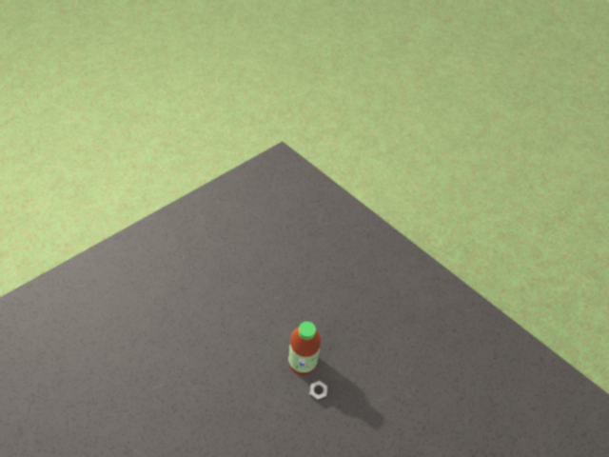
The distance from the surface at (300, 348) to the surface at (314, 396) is 4 inches.
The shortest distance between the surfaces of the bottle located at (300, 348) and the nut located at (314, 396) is 1 inch.
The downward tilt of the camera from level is 50°.
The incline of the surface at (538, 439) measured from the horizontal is 0°.
